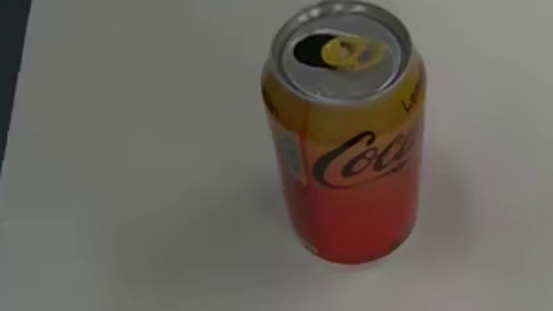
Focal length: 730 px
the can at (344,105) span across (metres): 0.059
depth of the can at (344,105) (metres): 0.261
